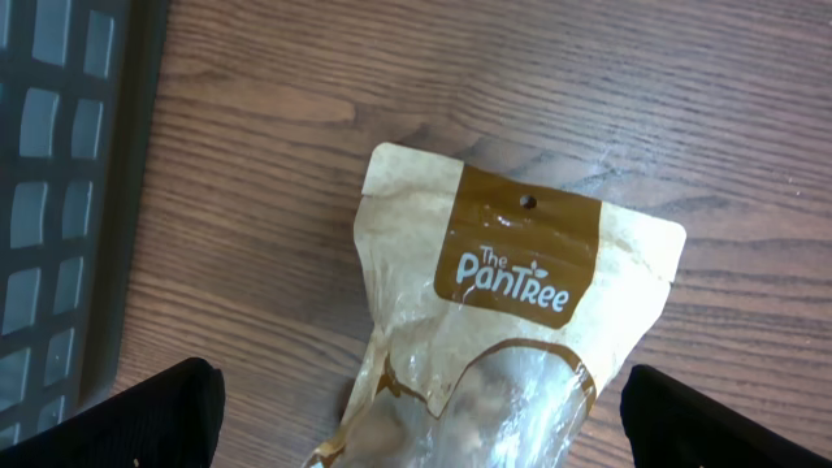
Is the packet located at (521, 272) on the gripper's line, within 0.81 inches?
no

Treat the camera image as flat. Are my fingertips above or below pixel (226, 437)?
above

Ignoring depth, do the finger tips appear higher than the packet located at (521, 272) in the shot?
no

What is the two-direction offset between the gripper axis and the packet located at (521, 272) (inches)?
1.8 inches to the right, 0.9 inches down

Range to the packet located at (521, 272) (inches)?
7.2 inches

